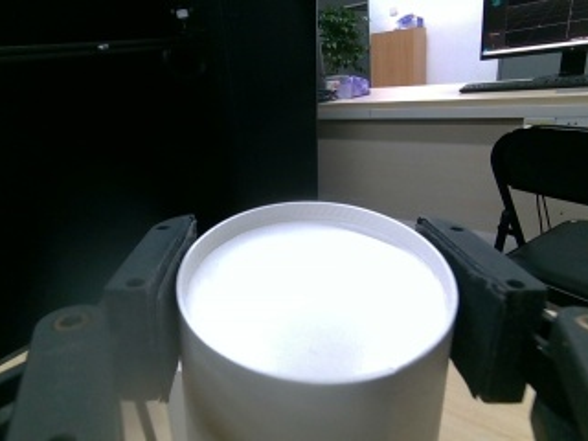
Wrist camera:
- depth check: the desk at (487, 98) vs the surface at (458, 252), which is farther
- the desk at (487, 98)
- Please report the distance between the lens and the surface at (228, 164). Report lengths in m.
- around 1.455m
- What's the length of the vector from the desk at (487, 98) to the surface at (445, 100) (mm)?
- around 134mm
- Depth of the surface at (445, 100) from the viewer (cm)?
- around 144.0cm
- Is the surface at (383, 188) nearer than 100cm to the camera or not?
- no
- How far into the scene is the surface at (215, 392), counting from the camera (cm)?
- around 7.1cm
